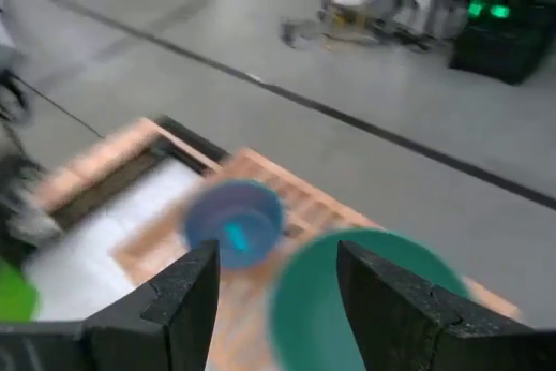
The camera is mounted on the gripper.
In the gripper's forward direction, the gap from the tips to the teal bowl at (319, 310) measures 0.15 m.
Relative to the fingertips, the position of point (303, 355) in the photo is lower.
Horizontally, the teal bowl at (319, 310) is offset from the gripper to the right.
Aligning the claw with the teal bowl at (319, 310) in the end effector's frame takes 0.05 m to the right and 0.15 m down.
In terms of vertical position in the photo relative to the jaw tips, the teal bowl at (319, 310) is further down.
